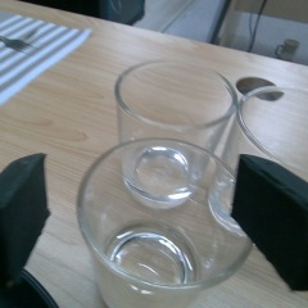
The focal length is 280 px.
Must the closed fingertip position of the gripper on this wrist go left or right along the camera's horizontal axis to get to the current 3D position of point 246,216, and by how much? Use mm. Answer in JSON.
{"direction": "right", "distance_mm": 36}

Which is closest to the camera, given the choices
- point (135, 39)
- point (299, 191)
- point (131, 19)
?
point (299, 191)

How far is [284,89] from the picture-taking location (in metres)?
0.186

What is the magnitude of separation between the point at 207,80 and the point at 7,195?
6.24 inches

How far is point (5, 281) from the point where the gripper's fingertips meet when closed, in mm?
62

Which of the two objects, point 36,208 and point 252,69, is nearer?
point 36,208

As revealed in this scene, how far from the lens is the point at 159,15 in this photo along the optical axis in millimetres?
2163

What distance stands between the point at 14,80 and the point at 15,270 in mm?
297

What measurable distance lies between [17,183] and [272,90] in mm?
165

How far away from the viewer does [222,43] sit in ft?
5.159

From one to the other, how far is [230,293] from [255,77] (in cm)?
26.3

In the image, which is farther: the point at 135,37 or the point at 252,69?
the point at 135,37

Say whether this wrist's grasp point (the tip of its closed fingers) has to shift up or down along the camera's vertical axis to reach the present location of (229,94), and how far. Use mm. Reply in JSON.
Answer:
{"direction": "up", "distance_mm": 43}

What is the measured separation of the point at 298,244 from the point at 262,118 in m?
0.135

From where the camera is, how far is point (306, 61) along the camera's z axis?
183.0cm

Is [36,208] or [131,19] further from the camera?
[131,19]

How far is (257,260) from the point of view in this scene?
0.195m

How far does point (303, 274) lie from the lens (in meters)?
0.072

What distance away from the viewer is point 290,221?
0.244ft

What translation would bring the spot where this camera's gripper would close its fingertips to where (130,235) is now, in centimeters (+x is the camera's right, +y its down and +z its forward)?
(-1.0, 4.8, 7.3)

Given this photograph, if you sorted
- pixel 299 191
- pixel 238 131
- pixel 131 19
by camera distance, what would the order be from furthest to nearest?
pixel 131 19 → pixel 238 131 → pixel 299 191

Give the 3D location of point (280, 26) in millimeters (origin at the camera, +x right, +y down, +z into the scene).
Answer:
(875, -896, 2076)

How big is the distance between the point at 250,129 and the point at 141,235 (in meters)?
0.103

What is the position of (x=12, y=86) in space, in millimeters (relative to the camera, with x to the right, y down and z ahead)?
(-162, -77, 300)

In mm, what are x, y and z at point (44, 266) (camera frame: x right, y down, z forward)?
(-71, 73, 173)

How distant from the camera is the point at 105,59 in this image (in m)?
0.357

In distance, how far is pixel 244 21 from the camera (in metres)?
1.623
